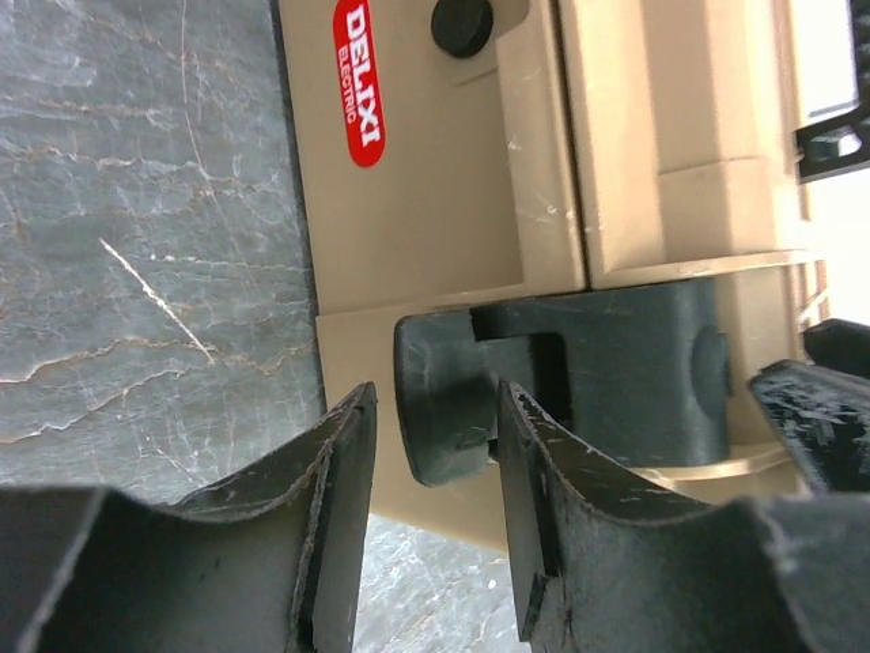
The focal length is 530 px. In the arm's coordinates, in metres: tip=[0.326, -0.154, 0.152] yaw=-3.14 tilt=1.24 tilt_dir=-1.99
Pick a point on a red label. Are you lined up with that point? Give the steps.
Red label: at (351, 21)
Spot straight below the gripper: (435, 398)
Offset right in the picture ≈ 0.019 m (measured parallel to the ground, though from here the point appears left of the landing spot)
Offset up in the picture ≈ 0.171 m
Picture right, in the arm's axes = (cos(yaw), sin(yaw)) = (cos(-3.14), sin(-3.14)) = (-1.000, -0.002)
Picture up, in the arm's axes = (-sin(yaw), cos(yaw)) = (0.002, -1.000)
Move = offset right × picture right + offset up × picture up = 0.019 × (-1.000, -0.002) + 0.171 × (0.002, -1.000) = (-0.019, -0.171) m
New position = tip + move = (0.326, -0.154) + (-0.019, -0.171) = (0.307, -0.325) m
Length of the move = √((-0.019)² + (-0.171)²) = 0.172 m
Lined up (within 0.02 m)? 0.172 ≥ 0.02, so no
